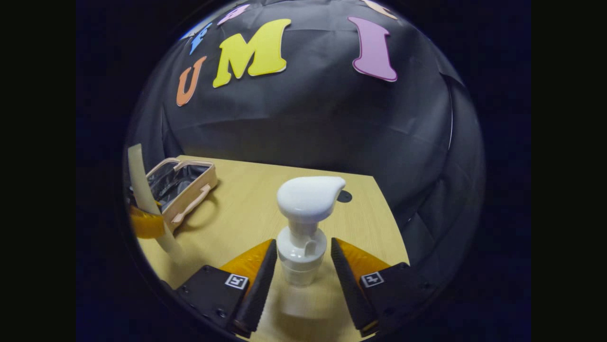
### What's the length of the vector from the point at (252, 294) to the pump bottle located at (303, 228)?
~6.2 cm

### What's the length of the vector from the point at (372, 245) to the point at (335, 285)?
~12.7 cm

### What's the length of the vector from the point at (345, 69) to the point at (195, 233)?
~68.4 cm

